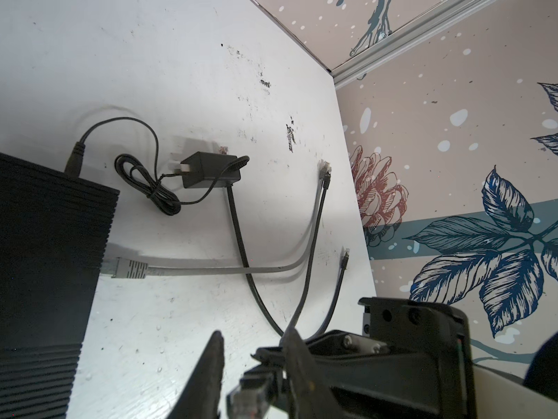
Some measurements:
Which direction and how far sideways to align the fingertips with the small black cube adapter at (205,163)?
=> left: 4.2cm
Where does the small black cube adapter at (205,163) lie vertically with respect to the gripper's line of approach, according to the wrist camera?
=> up: 2.2cm
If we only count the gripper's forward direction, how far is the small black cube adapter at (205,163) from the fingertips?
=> 14.7cm
